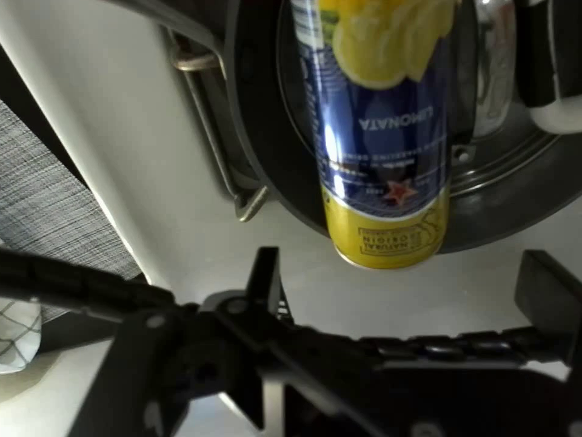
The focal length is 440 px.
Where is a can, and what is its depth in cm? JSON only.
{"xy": [374, 49], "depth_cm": 13.6}
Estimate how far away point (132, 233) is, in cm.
28.7
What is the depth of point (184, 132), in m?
0.261
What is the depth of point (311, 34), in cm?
14.1
